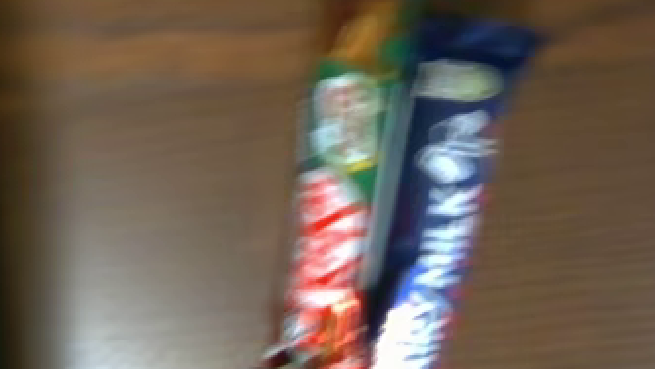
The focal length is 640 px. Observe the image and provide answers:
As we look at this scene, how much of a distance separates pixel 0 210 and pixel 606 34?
20.8 cm

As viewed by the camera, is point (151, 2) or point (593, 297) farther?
point (593, 297)

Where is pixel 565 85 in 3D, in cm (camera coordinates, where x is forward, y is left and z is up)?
(22.3, -7.6, 3.2)

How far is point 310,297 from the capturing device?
191 millimetres

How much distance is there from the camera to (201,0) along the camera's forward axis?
7.94 inches

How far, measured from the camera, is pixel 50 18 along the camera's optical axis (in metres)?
0.195

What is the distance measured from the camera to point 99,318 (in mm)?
214

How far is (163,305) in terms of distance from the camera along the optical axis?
0.709ft

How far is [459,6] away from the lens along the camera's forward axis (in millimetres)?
214

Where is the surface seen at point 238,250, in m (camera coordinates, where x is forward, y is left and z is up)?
(0.217, 0.031, -0.023)

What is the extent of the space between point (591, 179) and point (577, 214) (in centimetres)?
1.3

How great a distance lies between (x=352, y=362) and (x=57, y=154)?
118mm

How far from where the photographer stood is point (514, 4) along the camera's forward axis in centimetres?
21.6

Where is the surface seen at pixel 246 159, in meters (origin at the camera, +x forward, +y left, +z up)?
(0.212, 0.028, 0.008)

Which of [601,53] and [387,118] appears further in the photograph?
[601,53]

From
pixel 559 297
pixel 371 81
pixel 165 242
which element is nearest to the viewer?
pixel 371 81

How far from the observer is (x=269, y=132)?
8.33 inches

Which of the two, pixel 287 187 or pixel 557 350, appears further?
pixel 557 350

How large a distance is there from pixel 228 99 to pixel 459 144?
0.241ft

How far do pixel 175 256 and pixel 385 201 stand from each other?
7.4 centimetres

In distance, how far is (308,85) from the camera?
0.692 feet

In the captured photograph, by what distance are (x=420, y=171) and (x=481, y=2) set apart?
61mm

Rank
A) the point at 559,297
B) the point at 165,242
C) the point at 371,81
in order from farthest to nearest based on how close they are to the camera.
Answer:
the point at 559,297 → the point at 165,242 → the point at 371,81
